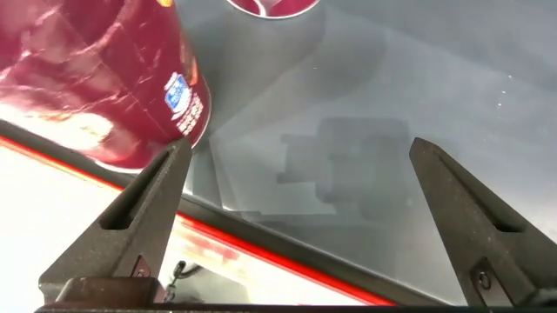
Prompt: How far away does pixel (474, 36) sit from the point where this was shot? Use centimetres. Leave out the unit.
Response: 17.5

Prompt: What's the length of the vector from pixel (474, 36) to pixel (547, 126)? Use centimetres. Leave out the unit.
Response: 6.7

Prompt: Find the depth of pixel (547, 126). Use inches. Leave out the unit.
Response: 6.4

